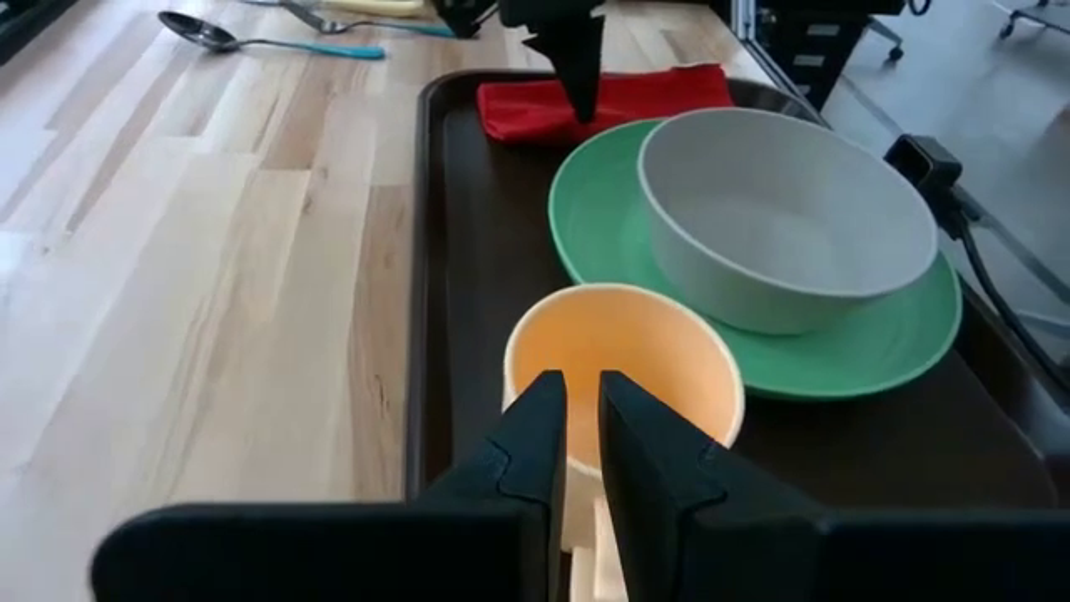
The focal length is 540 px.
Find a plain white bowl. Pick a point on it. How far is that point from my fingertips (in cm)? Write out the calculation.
Where the fingertips would meet: pixel (589, 400), depth ≈ 11.0 cm
Plain white bowl: pixel (793, 226), depth ≈ 38.2 cm
Forward = object depth - fingertip depth = 38.2 - 11.0 = 27.2 cm
Right of the fingertips ≈ 17.0 cm
Down from the fingertips ≈ -7.5 cm
Total distance = √(forward² + right² + down²) = √(27.2² + 17.0² + (-7.5)²) = 32.9 cm
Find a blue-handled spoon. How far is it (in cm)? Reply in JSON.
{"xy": [206, 34], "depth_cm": 50.6}
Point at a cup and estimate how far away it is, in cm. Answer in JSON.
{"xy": [599, 326], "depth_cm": 23.4}
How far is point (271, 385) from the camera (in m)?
0.283
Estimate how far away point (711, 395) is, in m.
0.214
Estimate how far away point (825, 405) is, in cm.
30.5
